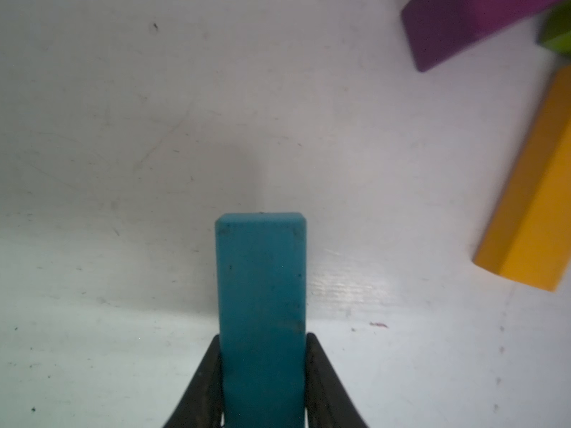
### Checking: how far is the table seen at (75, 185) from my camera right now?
10.3 centimetres

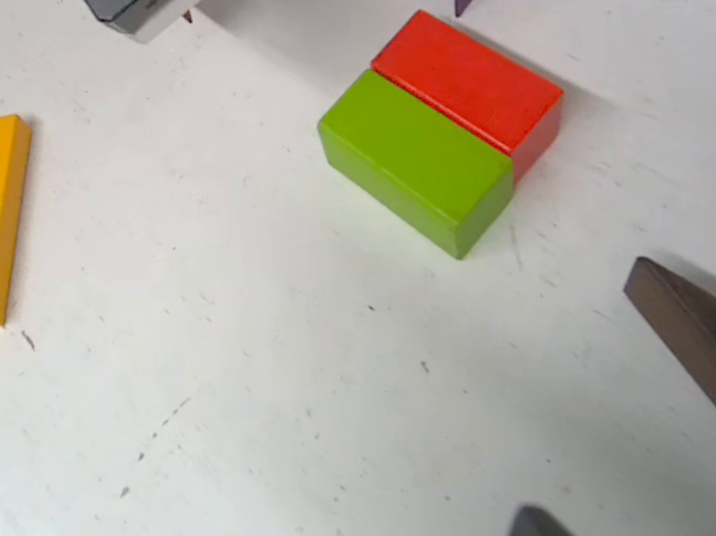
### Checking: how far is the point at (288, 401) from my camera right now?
27.4 centimetres

